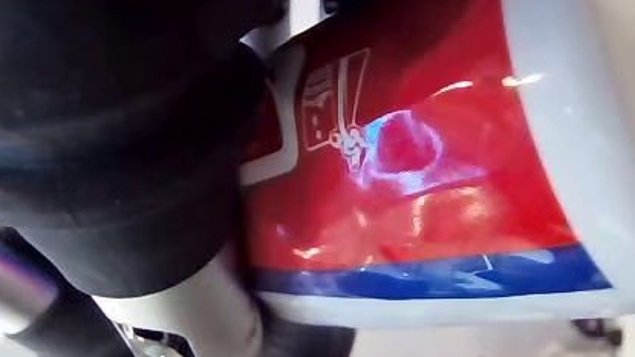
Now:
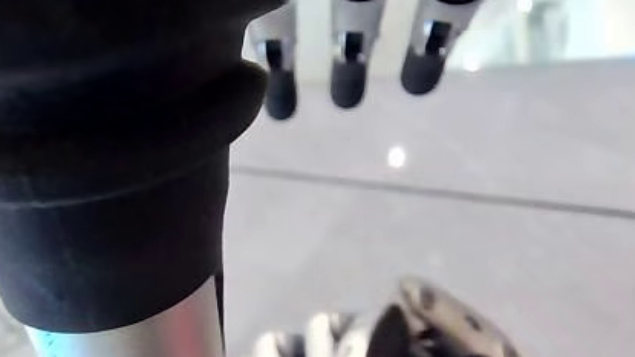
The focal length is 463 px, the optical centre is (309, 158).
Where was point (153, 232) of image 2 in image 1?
on the gripper
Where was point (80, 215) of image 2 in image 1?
on the gripper
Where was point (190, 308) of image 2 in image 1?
on the gripper
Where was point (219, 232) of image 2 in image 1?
on the gripper
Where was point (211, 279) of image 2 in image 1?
on the gripper
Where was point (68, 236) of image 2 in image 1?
on the gripper
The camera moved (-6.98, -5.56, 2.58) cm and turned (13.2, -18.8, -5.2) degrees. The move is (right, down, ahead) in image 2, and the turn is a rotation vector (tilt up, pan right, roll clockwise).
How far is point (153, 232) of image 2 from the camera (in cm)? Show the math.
In image 1: it moves with the camera, so can't triangulate
Depth by eye ≈ 7.3 cm
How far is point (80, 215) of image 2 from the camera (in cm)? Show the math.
In image 1: it moves with the camera, so can't triangulate
Depth by eye ≈ 6.6 cm
